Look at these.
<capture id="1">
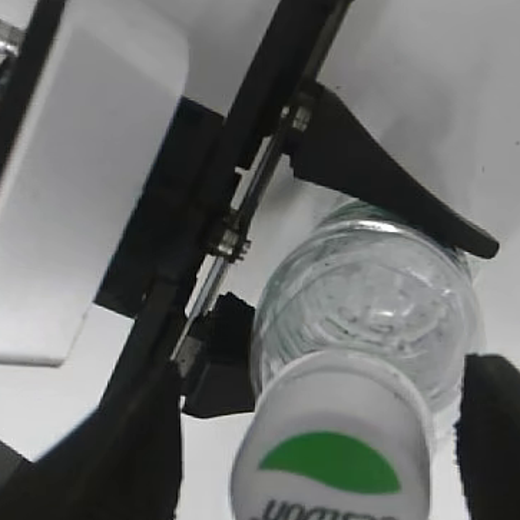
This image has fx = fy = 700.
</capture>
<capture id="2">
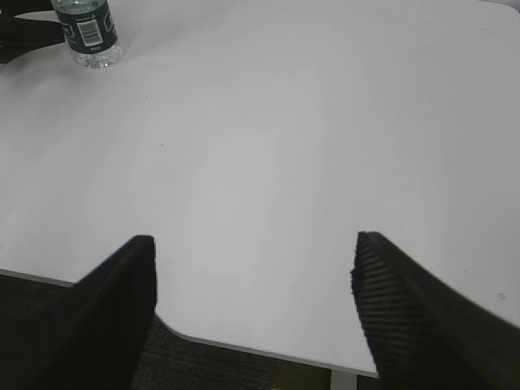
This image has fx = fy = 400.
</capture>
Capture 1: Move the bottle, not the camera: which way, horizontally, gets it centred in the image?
left
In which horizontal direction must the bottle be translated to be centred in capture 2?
right
